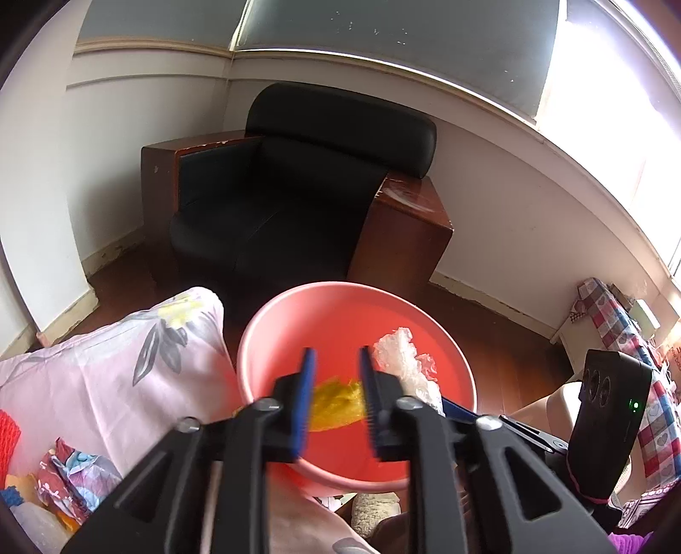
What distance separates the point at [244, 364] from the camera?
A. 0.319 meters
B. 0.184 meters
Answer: B.
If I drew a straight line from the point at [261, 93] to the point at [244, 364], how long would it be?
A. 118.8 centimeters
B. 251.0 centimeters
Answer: A.
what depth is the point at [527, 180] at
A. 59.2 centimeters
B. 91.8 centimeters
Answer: B.
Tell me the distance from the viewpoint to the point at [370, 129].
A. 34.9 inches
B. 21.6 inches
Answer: A.
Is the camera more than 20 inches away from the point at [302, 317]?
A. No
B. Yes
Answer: A.
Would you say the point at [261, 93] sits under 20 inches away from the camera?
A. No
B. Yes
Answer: A.
